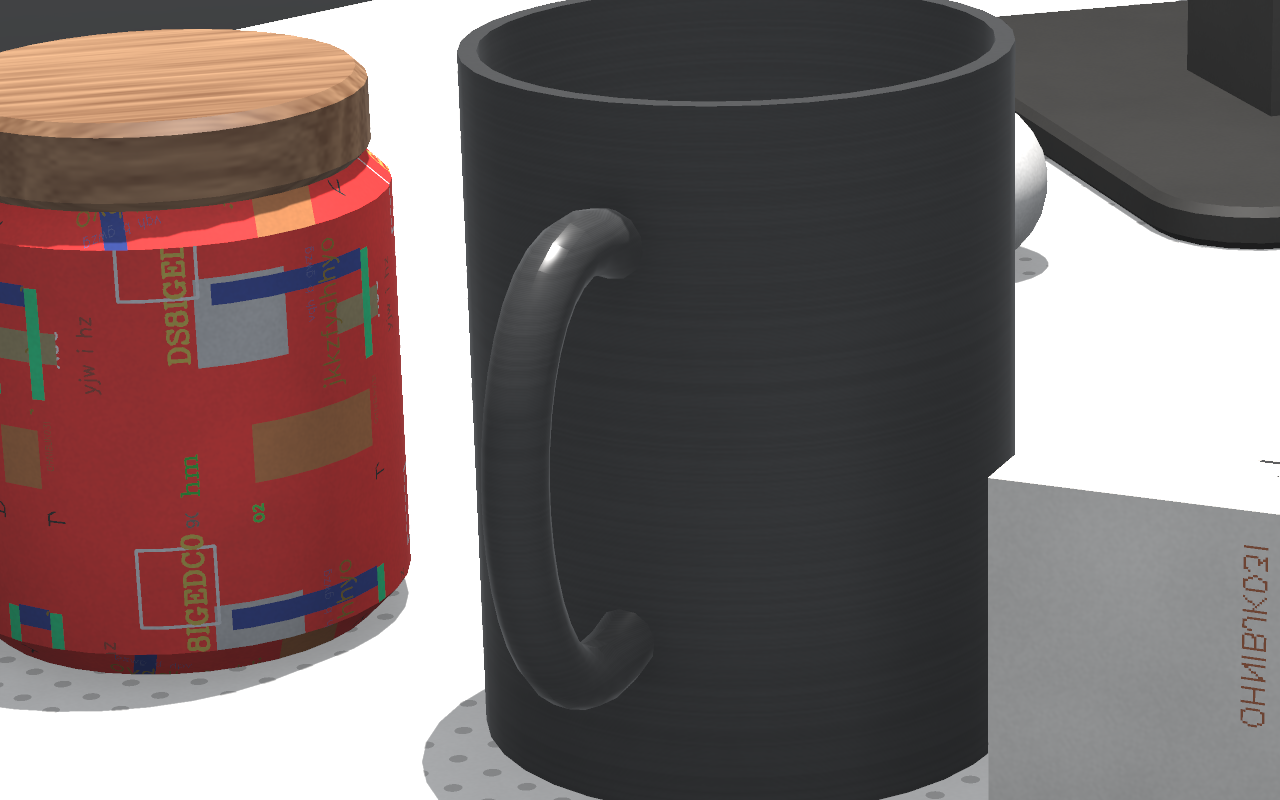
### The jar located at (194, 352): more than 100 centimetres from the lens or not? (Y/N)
N

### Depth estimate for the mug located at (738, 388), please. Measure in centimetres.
57.3 centimetres

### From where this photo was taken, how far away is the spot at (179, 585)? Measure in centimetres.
64.6 centimetres

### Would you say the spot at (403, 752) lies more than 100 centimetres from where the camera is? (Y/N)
N

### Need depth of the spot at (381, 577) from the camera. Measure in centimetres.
67.0 centimetres

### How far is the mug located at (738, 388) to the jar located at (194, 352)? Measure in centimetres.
10.7 centimetres

